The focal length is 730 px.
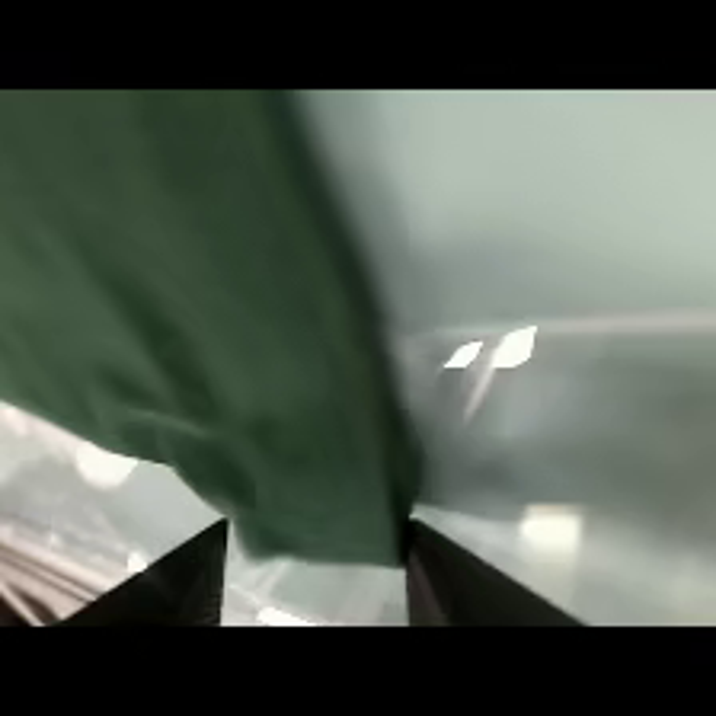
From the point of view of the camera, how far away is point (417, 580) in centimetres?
17.8

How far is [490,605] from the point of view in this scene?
0.460 ft

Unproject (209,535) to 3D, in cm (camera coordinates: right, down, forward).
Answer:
(-2.5, 3.4, 17.9)

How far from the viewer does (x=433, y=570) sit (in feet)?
0.54

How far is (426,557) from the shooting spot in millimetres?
171

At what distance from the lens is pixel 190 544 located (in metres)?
0.17

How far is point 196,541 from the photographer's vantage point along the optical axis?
175 mm

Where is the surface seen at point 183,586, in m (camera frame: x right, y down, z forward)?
(-0.026, 0.038, 0.148)

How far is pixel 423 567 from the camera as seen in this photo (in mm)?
172

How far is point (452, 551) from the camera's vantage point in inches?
6.64

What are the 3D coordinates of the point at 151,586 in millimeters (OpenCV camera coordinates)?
(-32, 38, 147)

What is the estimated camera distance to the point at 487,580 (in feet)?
0.50
